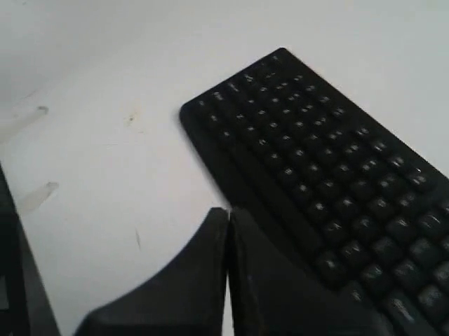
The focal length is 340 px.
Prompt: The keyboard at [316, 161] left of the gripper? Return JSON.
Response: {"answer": false}

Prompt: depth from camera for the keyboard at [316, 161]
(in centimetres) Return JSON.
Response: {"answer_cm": 29.2}

